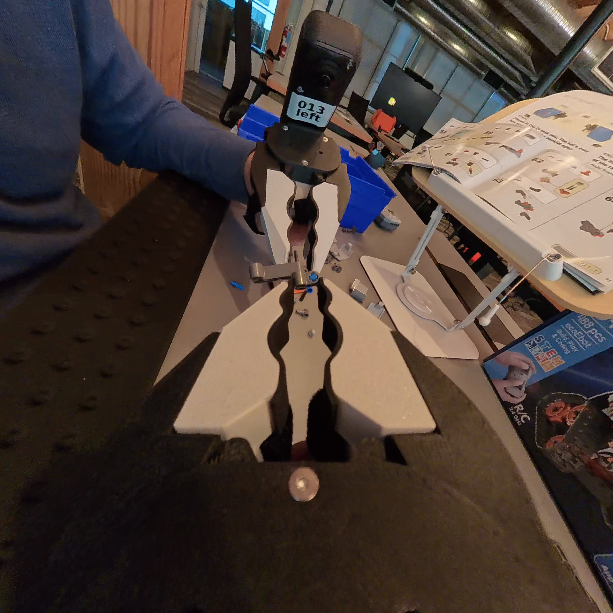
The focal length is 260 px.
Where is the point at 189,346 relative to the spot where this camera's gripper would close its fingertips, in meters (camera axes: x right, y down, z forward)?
(-0.103, 0.050, 0.073)

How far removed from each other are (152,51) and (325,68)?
1.824 feet

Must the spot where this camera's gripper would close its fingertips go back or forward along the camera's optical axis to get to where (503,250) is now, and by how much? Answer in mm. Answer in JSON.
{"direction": "forward", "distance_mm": 154}

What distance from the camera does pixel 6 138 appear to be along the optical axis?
0.595 feet

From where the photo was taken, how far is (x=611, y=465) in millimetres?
250

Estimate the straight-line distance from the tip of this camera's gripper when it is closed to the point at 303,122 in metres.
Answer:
0.18

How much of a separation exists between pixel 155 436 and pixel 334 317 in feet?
0.22

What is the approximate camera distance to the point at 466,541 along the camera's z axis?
0.04m

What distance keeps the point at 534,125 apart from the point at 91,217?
1.970 ft

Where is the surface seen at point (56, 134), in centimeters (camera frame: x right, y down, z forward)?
(-21.0, -14.4, 21.6)

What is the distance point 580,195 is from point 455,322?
0.21 metres

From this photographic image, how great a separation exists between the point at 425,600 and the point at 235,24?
238.7cm

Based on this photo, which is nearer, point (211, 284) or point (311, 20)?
point (311, 20)

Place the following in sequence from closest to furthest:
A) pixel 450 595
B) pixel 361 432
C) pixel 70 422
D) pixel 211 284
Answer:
pixel 450 595, pixel 361 432, pixel 70 422, pixel 211 284

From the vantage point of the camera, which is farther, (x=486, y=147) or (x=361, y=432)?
(x=486, y=147)

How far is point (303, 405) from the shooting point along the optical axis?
23.3 cm

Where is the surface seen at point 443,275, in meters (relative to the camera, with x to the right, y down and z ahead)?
(0.336, -0.077, 0.628)

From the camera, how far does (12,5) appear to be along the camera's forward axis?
0.16 metres

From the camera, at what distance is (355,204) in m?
0.51

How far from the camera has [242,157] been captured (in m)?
0.34

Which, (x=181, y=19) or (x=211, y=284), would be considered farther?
(x=181, y=19)

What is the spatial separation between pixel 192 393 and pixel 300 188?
230mm

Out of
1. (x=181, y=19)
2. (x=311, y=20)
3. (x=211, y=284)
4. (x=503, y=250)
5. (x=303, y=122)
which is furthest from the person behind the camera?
(x=181, y=19)

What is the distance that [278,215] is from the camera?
0.21m

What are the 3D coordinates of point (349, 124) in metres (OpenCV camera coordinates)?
(0.290, -1.225, 1.726)

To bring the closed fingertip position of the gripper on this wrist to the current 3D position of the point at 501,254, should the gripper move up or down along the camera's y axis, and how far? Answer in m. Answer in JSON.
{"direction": "up", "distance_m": 0.048}

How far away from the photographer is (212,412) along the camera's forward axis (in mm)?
66
